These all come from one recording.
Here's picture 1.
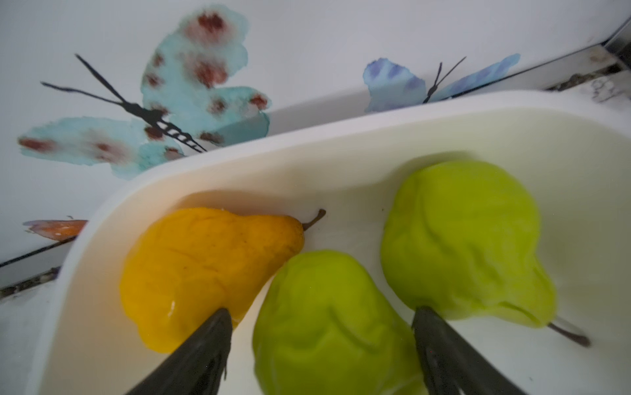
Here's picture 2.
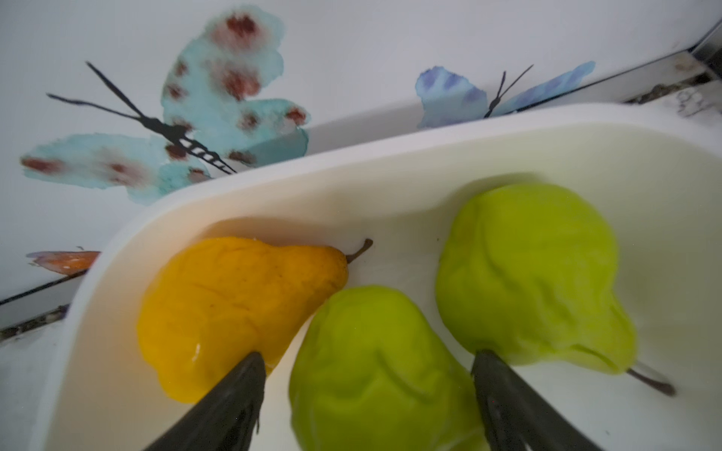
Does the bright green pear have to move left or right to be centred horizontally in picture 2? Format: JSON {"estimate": "left"}
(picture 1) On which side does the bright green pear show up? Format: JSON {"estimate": "right"}
